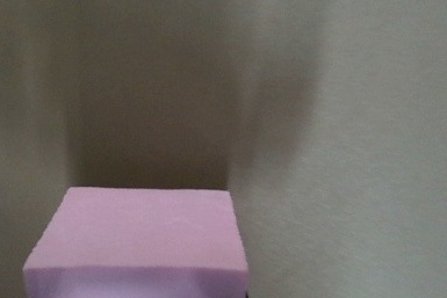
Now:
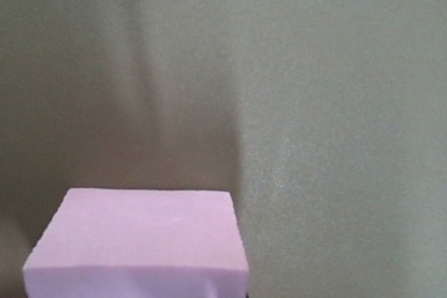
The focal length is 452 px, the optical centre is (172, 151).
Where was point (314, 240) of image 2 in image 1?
out of view
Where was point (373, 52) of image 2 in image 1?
[372, 239]
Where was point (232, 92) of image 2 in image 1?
hidden
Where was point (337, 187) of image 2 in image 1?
out of view
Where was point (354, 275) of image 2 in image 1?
out of view
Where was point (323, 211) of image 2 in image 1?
out of view
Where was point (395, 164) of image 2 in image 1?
out of view
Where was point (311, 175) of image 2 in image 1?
out of view
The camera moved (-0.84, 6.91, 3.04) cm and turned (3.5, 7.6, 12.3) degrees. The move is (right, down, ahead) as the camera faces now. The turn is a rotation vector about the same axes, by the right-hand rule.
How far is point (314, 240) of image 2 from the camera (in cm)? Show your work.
Same point in image 1: out of view, so can't triangulate
Estimated depth ≈ 18.3 cm
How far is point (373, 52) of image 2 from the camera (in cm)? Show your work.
Same point in image 1: (372, 239)
Lens distortion: small
With the camera's turn undone = (372, 239) rotated by (-3.5, -7.6, -12.3) degrees = (322, 226)
Disparity in y = 226 - 52 = 174 px
Pixels from centre = 226 - 151 = 75 px
Depth = (focal length * move down - pixels from centre * move ahead) / disparity = (452 * 6.91 - 75 * 3.04) / 174 = (3123.32 - 228) / 174 = 2895.32 / 174 = 16.6 cm
